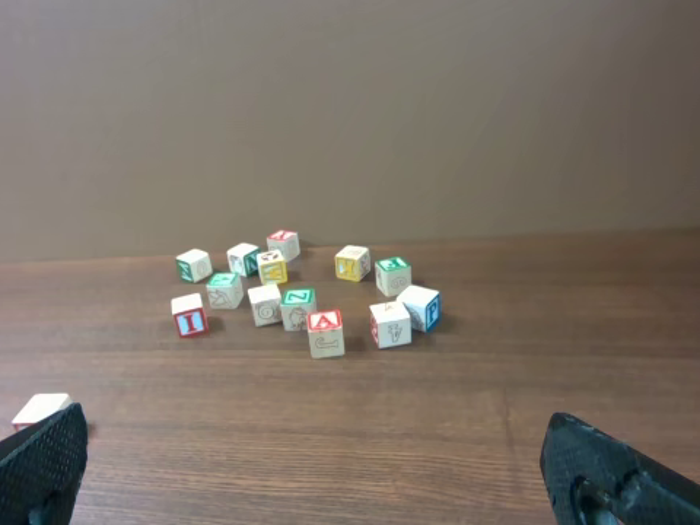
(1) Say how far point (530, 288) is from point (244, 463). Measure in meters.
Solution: 0.336 meters
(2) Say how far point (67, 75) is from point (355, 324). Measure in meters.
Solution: 0.472 meters
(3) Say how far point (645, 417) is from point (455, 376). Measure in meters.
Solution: 0.128 meters
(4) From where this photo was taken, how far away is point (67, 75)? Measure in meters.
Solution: 0.560 meters
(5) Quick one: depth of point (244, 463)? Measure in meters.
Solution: 0.322 meters
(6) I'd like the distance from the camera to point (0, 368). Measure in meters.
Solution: 0.442 meters
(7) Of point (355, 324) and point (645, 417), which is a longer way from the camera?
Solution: Point (355, 324)
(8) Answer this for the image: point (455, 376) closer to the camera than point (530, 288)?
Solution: Yes
